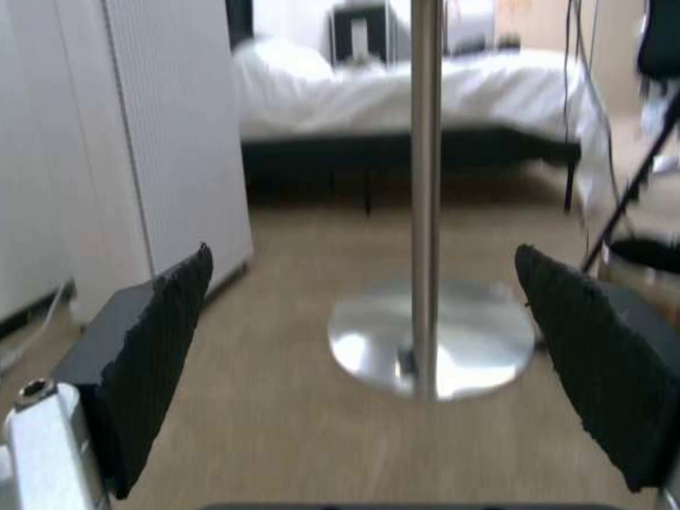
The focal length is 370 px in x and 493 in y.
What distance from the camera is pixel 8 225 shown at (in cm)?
118.8

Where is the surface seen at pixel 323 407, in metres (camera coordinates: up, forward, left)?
(-0.251, 0.819, 0.036)

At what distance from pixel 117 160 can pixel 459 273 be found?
42.40 inches

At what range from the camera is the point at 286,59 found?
1.947 m

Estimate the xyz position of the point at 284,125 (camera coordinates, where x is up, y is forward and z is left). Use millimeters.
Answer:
(503, 1936, 283)

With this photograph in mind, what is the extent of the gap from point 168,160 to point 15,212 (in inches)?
24.37

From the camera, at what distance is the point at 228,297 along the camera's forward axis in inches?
51.38

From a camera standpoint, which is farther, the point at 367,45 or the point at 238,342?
the point at 367,45

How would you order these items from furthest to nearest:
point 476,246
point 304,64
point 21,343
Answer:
point 304,64, point 476,246, point 21,343

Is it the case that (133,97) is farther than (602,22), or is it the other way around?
(602,22)

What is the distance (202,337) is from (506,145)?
1450mm

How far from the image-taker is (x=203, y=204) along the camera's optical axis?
3.865ft

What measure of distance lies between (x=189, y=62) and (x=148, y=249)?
1.408 ft

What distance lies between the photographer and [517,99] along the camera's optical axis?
5.426 ft

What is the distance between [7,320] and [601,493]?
1.619 meters

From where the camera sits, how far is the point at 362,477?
662mm

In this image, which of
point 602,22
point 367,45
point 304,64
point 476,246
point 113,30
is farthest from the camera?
point 367,45

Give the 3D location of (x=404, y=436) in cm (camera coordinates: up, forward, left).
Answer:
(-26.8, 73.0, -12.7)

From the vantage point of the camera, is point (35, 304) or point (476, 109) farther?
point (476, 109)

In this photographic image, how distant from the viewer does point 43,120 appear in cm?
93.4

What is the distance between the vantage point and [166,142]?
101.9 centimetres

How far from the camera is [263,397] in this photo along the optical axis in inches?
33.83

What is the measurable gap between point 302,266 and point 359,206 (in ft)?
2.503
